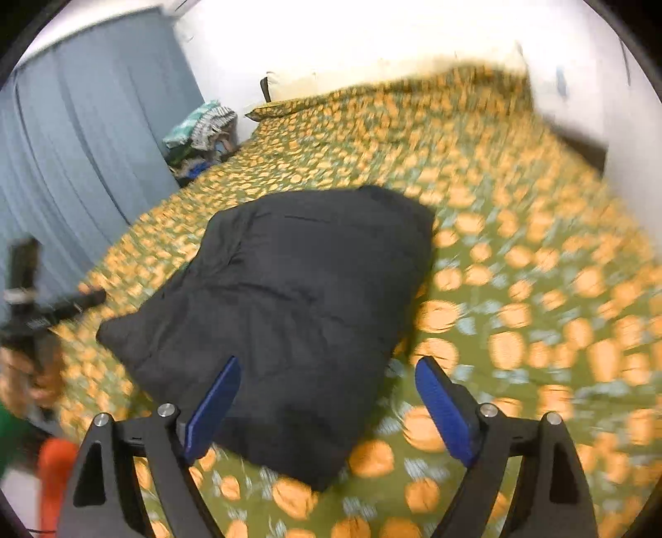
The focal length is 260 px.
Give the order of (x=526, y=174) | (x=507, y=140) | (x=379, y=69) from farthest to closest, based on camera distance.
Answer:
(x=379, y=69) → (x=507, y=140) → (x=526, y=174)

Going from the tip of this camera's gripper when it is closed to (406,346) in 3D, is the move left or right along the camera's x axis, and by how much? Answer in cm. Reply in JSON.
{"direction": "right", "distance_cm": 8.4}

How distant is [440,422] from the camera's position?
8.1 cm

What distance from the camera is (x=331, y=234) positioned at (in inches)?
9.99

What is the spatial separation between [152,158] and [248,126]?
0.869m

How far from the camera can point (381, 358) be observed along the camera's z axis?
7.73 inches

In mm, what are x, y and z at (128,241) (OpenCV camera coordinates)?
(-850, -192, 843)

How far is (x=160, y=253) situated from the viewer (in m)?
0.674

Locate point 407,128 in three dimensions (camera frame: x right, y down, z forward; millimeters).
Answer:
(333, -649, 865)

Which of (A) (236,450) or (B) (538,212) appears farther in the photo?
(B) (538,212)

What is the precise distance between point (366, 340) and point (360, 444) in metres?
0.095

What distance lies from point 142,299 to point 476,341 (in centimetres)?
68.2

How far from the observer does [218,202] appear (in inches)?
32.21

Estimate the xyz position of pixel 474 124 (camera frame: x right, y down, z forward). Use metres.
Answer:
(0.581, -0.631, 0.723)

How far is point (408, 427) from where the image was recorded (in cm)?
18.8

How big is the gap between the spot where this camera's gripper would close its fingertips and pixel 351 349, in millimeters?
65

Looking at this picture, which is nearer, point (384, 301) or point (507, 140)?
point (384, 301)

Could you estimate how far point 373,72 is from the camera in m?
0.991

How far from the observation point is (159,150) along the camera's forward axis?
57.02 inches

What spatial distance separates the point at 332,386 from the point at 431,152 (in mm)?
728

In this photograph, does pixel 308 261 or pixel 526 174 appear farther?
pixel 526 174

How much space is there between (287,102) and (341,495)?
1746mm

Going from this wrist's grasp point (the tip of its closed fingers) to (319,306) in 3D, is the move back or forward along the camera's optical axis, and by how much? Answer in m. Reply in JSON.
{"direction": "forward", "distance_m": 0.082}

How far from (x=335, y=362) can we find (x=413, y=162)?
62.7cm

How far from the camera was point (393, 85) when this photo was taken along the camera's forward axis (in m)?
0.942

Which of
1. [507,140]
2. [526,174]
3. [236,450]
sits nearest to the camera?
[236,450]

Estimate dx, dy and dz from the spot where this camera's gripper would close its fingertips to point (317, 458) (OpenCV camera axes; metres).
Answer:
(-0.007, 0.085, 0.022)
